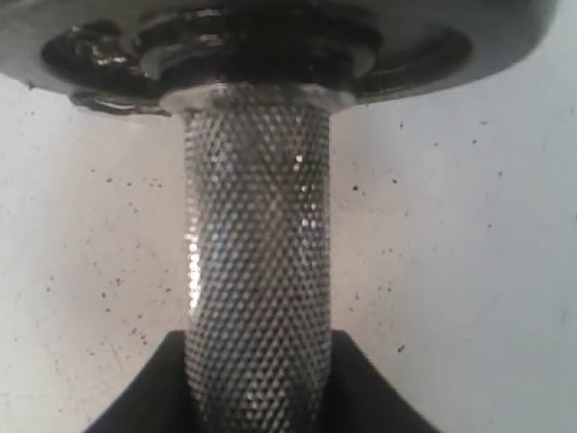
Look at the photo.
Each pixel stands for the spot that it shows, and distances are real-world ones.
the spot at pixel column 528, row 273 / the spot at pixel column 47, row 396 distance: 12.6 cm
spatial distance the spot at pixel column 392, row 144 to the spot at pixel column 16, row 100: 9.5 cm
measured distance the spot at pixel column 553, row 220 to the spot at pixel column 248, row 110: 11.4 cm
